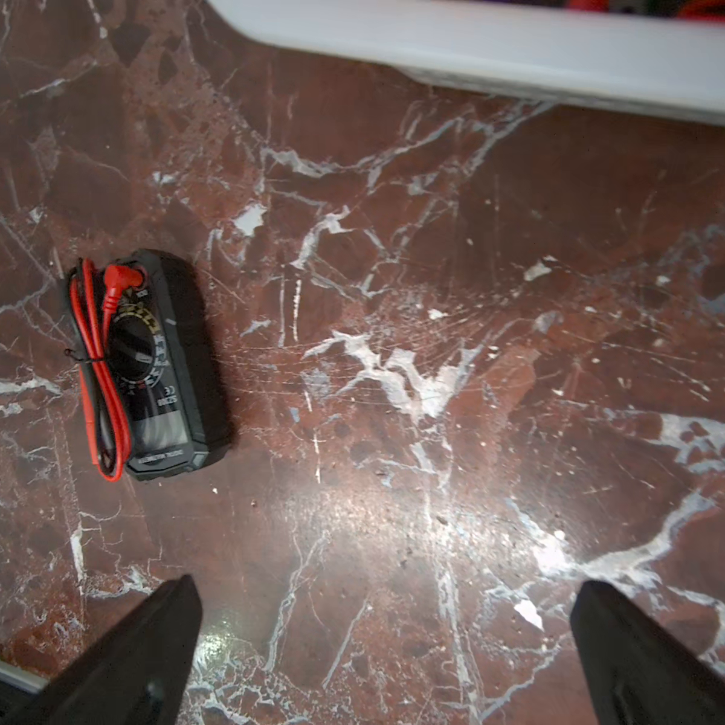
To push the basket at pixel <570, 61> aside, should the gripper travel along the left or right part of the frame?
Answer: right
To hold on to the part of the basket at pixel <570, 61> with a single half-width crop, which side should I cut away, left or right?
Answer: left
